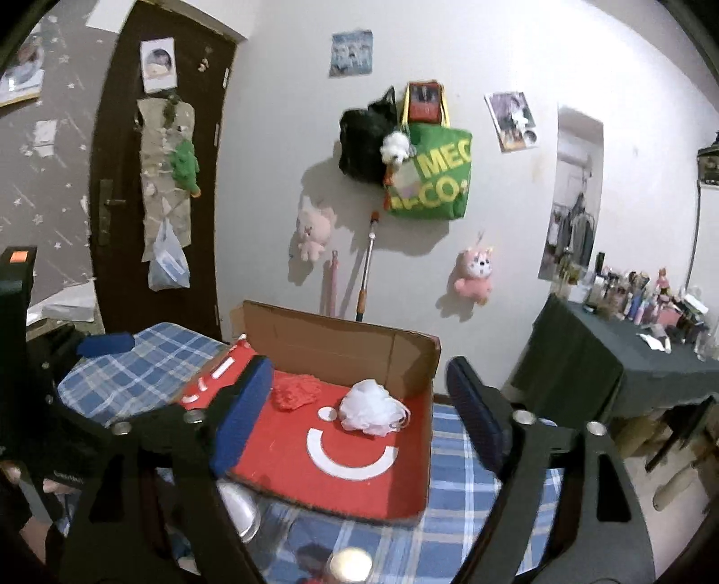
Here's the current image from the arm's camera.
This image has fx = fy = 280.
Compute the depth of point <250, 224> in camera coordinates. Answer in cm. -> 141.9
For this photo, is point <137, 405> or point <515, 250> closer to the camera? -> point <137, 405>
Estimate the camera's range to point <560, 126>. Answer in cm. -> 87.5
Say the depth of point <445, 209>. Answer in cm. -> 99.3
